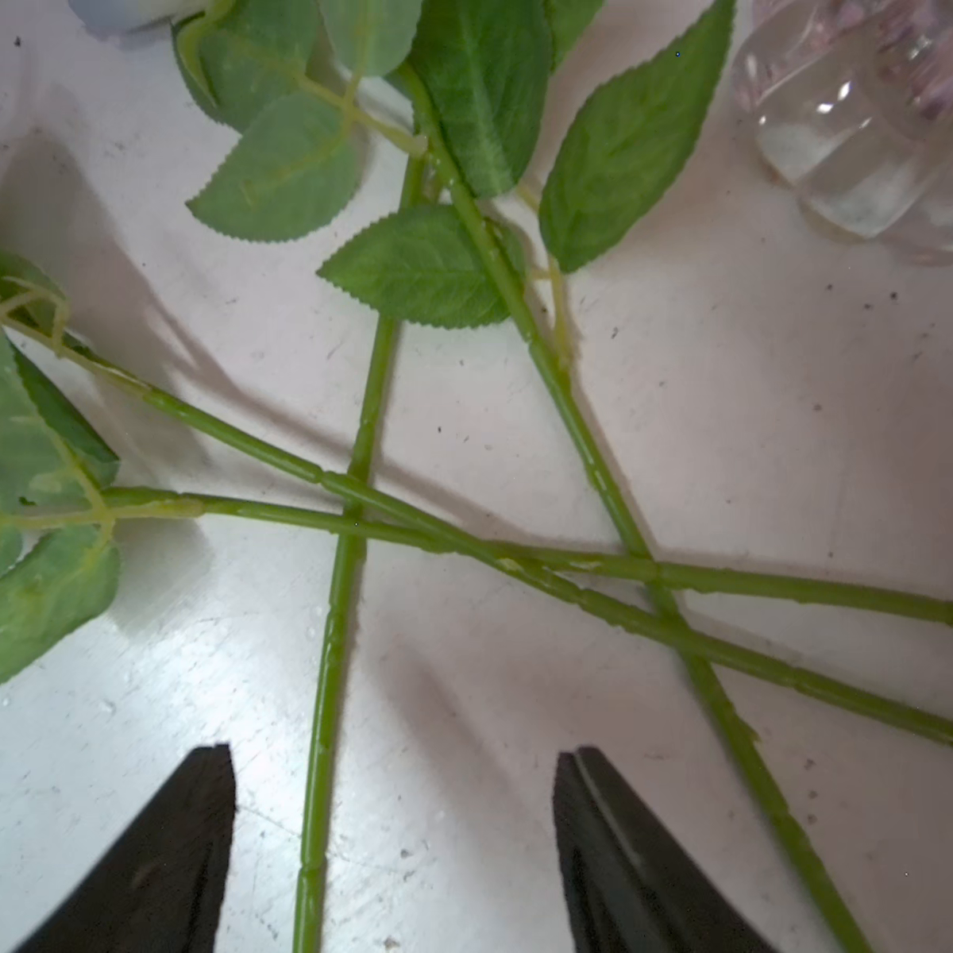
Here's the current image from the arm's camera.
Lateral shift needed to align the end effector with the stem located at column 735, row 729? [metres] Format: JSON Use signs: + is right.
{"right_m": 0.078}
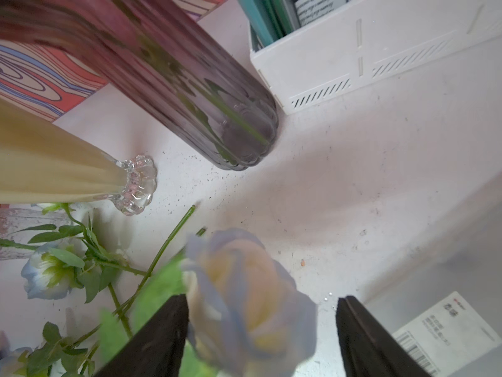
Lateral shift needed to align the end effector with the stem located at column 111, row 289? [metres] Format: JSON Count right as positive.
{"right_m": -0.243}
